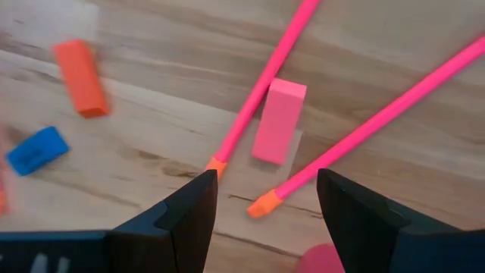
The small pink eraser block — real length? Measure in inches.
About 2.0 inches

I'm curious how wide the small pink eraser block is. Measure in inches.
About 0.8 inches

How far is the long pink pencil at (261,208) from where the picture was taken? Measure in inches.
About 6.4 inches

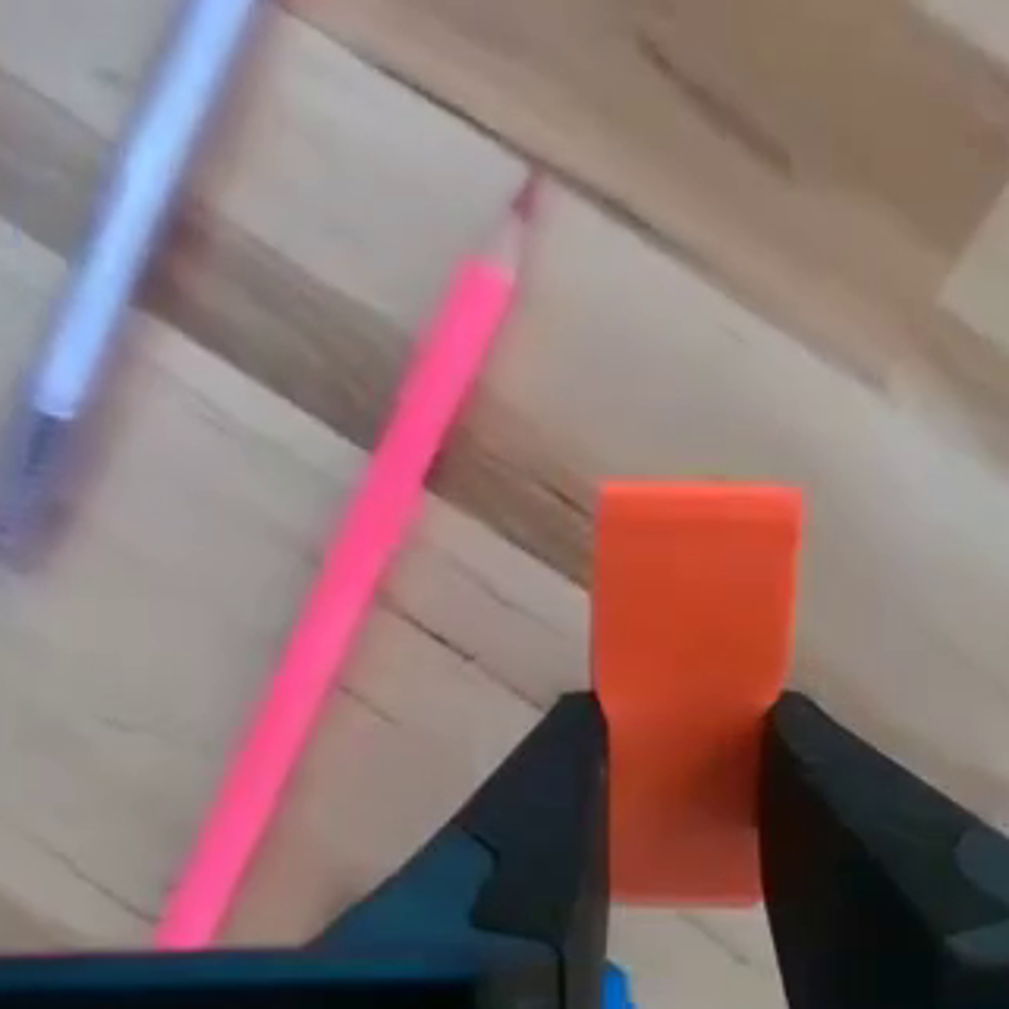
The red-orange eraser block — real length? Measure in inches.
About 1.7 inches

I'm curious how wide the red-orange eraser block is. Measure in inches.
About 0.7 inches

How far is the red-orange eraser block from where the picture was taken? Measure in inches.
About 3.9 inches

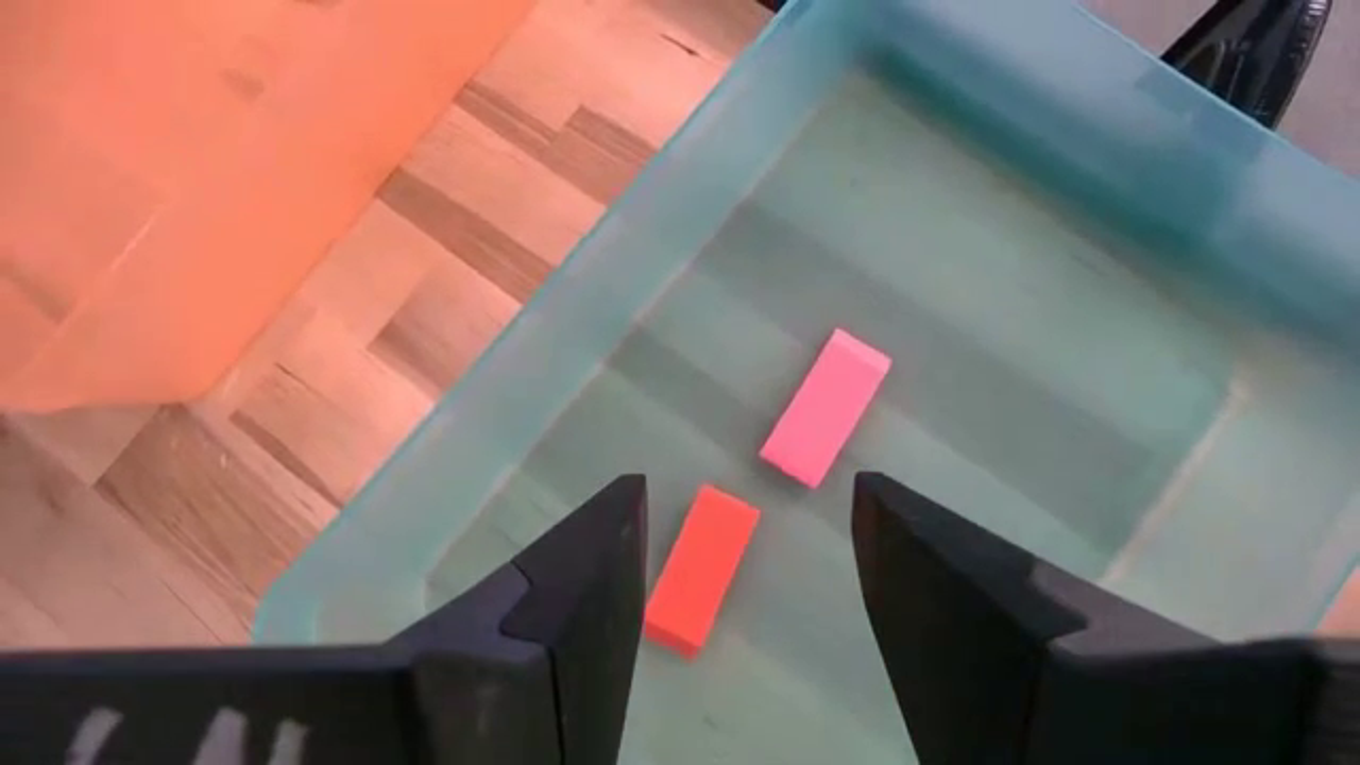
How far is the small pink eraser block at (838,389) from where the picture was taken? Measure in inches.
About 8.7 inches

